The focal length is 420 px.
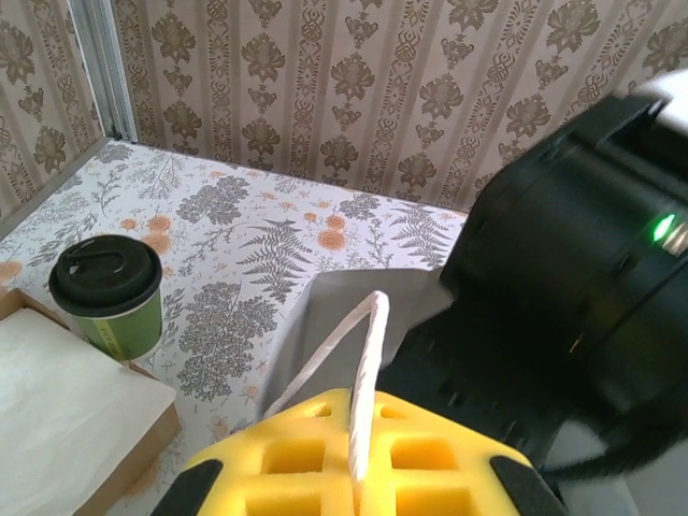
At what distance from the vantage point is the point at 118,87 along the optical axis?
69.5 centimetres

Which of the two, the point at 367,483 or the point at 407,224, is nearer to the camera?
the point at 367,483

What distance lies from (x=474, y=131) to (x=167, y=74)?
0.514 metres

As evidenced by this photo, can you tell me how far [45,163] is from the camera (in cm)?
61.3

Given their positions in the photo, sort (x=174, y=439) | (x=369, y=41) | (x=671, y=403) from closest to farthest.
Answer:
(x=671, y=403)
(x=174, y=439)
(x=369, y=41)

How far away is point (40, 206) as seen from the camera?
1.846 feet

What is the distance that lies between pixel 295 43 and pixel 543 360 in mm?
622

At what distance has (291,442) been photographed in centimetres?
7.1

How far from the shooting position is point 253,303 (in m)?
0.509

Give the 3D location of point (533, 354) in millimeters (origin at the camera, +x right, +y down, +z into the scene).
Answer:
(61, 31, 137)

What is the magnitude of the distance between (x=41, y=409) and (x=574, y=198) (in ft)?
1.356

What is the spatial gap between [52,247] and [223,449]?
57.0 cm

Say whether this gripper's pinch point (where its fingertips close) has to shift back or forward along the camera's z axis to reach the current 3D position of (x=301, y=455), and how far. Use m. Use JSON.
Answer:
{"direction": "back", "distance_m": 0.022}

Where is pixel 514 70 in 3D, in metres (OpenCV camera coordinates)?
(0.245, -0.277, 0.611)

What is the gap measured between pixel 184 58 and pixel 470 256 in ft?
2.254

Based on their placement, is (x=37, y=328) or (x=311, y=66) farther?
(x=311, y=66)

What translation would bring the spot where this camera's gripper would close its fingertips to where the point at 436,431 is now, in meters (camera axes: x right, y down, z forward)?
(0.014, -0.005, -0.022)

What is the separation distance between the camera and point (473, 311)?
0.149 metres

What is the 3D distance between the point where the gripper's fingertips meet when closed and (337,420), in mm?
18

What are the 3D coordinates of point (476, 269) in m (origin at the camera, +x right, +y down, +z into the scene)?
(0.040, 0.003, 0.131)

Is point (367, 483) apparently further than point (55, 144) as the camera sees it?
No

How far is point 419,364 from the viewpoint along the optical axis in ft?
0.438

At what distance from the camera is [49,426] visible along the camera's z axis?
13.07 inches

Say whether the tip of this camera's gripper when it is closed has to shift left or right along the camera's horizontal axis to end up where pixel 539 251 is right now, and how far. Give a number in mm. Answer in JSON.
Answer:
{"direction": "right", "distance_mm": 51}

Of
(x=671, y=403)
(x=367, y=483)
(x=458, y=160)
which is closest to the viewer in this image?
(x=367, y=483)

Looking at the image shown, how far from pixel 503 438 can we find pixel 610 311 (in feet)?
0.153

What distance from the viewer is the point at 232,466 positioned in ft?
0.205
